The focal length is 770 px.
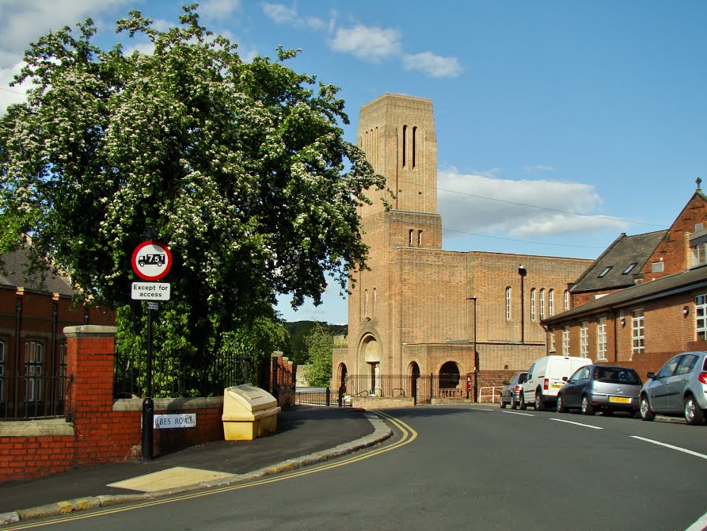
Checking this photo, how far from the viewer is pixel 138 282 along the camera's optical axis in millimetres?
12690

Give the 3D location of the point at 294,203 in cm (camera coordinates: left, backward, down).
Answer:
(126, -1676, -134)

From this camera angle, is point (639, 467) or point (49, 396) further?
point (49, 396)

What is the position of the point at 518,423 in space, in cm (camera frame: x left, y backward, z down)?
(-399, -1863, 381)

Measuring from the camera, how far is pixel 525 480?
9242 millimetres

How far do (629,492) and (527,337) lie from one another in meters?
64.0

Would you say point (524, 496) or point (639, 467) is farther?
point (639, 467)

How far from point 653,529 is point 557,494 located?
1691mm

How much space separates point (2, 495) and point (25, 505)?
1082 millimetres

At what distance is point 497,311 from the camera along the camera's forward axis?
69.6 meters

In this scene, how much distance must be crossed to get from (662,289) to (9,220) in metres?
24.5

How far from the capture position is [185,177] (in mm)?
14034

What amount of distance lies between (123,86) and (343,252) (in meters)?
6.10

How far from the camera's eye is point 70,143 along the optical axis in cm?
1407

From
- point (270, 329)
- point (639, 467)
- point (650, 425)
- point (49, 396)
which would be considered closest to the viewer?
point (639, 467)

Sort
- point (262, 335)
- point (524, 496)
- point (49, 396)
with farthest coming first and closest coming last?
point (262, 335), point (49, 396), point (524, 496)

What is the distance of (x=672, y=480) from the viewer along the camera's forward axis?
9.07 meters

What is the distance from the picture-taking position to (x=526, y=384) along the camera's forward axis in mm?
28854

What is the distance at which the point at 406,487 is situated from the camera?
355 inches

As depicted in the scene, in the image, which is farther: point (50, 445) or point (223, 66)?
point (223, 66)

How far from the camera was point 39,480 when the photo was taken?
11.0 m

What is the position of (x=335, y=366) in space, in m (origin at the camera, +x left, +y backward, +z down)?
(1.77, -75.48, 9.83)

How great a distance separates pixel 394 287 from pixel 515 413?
140 feet
